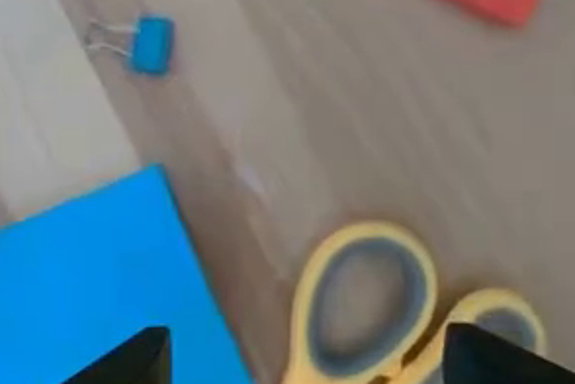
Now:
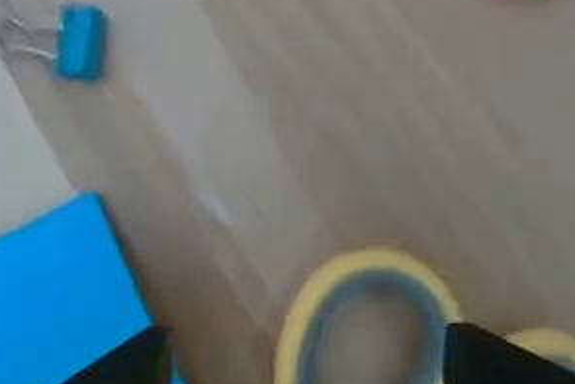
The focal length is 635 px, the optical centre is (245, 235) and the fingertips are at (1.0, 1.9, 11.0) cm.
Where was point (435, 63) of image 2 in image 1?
[431, 77]
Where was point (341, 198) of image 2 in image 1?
[350, 177]
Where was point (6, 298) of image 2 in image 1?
[88, 245]
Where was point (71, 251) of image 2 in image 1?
[136, 213]
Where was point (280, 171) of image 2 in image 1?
[304, 154]
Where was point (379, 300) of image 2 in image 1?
[374, 259]
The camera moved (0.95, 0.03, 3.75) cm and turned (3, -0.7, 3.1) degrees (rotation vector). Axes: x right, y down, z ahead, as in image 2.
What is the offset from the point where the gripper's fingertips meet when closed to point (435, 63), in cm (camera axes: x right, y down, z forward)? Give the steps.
In image 1: (431, 77)
Lens distortion: small
Without the rotation = (431, 77) rotated by (-3, 0.7, -3.1) degrees = (429, 101)
Disparity in y = 101 - 63 = 38 px
Pixels from centre = 101 - 235 = -134 px
Depth = (focal length * move down - pixels from centre * move ahead) / disparity = (635 * 0.03 - (-134) * 3.75) / 38 = (19.05 - (-502.5)) / 38 = 521.55 / 38 = 13.7 cm
Right of the camera = (x - centre x) * depth / focal length = (435 - 245) * 13.7 / 635 = 4.1 cm
Down from the camera = (y - centre y) * depth / focal length = (63 - 235) * 13.7 / 635 = -3.7 cm
Offset = (right, down, depth) - fingertips = (4.1, -3.7, 13.7) - (1.0, 1.9, 11.0) = (3.1, -5.6, 2.7) cm
Between the fingers? no
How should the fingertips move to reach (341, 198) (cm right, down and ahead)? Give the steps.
In image 1: (350, 177)
Lens distortion: small
Without the rotation = (350, 177) rotated by (-3, 0.7, -3.1) degrees = (355, 205)
Disparity in x = 355 - 341 = 14 px
Pixels from centre = 355 - 245 = 110 px
Depth = (focal length * move right - pixels from centre * move ahead) / disparity = (635 * 0.95 - 110 * 3.75) / 14 = (603.25 - 412.5) / 14 = 190.75 / 14 = 13.6 cm
Right of the camera = (x - centre x) * depth / focal length = (341 - 245) * 13.6 / 635 = 2.1 cm
Down from the camera = (y - centre y) * depth / focal length = (198 - 235) * 13.6 / 635 = -0.8 cm
Offset = (right, down, depth) - fingertips = (2.1, -0.8, 13.6) - (1.0, 1.9, 11.0) = (1.1, -2.7, 2.6) cm
Between the fingers? no
